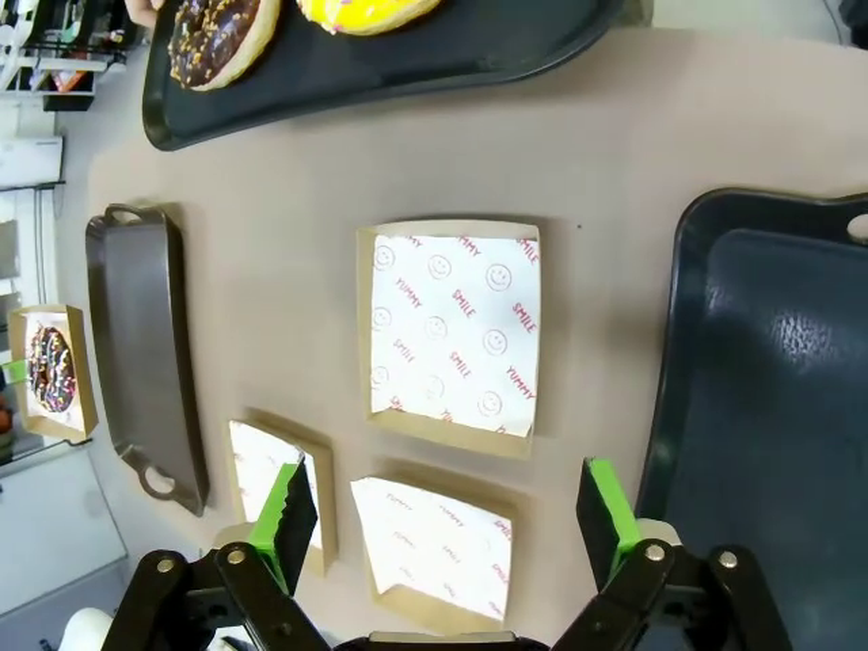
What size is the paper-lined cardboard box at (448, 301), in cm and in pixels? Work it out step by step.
Real span ≈ 15.8 cm
Edge pixels: (448, 220), (448, 444)
Span in the image = 444 - 220 = 224 px
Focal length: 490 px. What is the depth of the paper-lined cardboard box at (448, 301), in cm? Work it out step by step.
Distance from the camera = focal length · real span / span in the image = 490 · 15.8 / 224 = 34.6 cm
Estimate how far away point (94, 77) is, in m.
2.244
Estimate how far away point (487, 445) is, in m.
0.339
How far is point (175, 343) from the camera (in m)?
0.496
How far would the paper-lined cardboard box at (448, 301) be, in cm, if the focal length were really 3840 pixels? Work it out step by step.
Distance from the camera = focal length · real span / span in the image = 3840 · 15.8 / 224 = 270.9 cm
